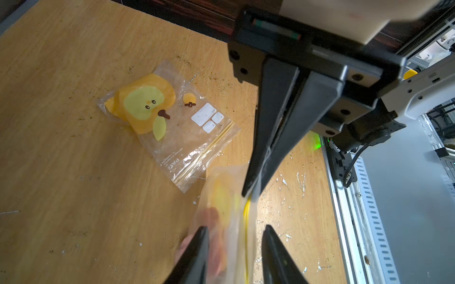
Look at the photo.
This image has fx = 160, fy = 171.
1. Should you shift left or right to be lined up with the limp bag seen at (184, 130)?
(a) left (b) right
(a)
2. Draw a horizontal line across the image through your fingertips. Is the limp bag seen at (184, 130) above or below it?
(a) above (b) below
(a)
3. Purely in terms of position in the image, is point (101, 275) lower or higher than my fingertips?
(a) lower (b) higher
(a)
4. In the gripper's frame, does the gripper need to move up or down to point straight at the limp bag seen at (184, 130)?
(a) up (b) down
(b)
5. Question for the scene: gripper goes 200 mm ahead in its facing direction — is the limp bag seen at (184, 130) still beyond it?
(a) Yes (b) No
(a)
